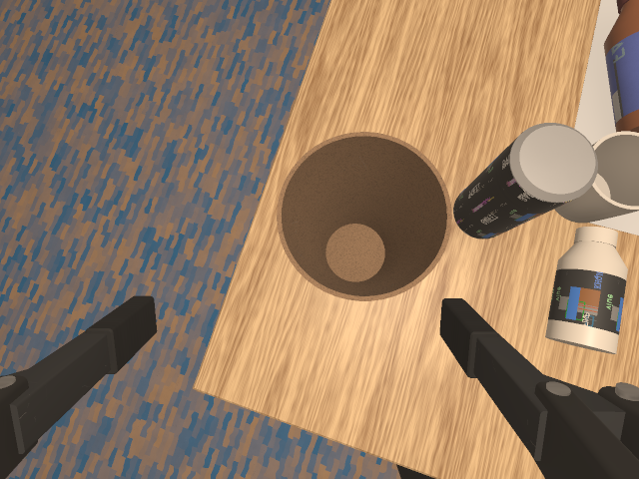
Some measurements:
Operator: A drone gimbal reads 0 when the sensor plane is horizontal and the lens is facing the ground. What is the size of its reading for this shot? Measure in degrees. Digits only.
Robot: 11
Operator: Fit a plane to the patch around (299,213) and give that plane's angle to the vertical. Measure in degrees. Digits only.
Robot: 6
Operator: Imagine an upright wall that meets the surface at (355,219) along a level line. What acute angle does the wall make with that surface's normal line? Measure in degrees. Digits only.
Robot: 82
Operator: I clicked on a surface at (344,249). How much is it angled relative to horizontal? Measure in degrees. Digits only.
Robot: 0
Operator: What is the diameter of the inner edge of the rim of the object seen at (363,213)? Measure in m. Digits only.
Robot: 0.093
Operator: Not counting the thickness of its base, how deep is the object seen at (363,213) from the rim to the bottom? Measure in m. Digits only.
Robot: 0.153
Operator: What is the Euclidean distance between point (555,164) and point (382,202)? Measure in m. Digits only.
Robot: 0.119
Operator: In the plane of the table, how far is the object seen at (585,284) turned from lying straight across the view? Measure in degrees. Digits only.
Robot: 75
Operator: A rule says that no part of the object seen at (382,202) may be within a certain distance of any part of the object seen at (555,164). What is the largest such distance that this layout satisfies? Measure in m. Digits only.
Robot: 0.053
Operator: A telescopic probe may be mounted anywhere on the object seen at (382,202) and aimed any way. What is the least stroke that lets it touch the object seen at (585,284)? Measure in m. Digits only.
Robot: 0.139
